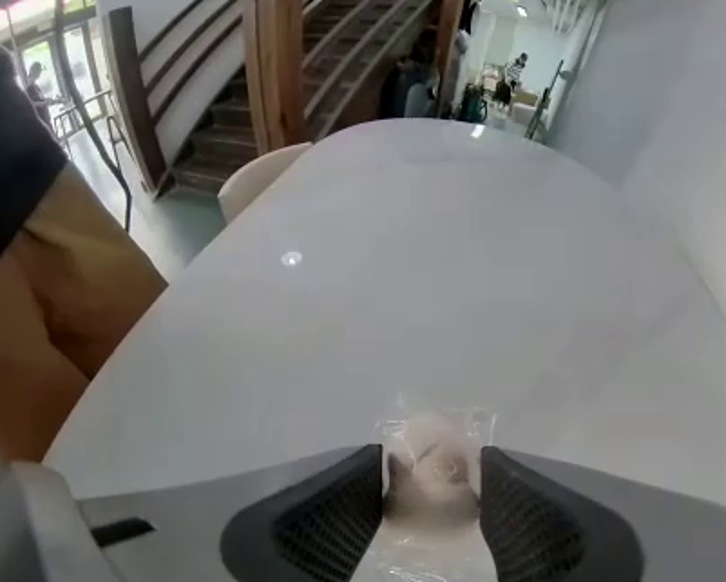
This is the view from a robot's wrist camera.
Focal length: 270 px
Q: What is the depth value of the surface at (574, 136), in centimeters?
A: 131.9 centimeters
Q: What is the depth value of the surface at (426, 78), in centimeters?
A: 184.2 centimeters
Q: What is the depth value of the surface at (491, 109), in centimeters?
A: 347.0 centimeters
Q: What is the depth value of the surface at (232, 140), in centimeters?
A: 177.3 centimeters
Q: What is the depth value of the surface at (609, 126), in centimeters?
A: 75.1 centimeters
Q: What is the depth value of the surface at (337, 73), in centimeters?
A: 122.9 centimeters
